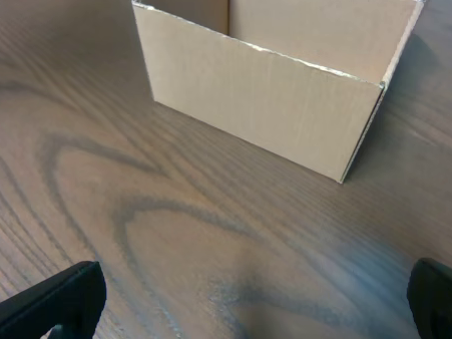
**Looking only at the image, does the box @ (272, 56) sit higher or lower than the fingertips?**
Higher

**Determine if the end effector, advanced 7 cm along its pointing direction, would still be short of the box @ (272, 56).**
Yes

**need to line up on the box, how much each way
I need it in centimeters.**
right by 1.2; up by 4.7

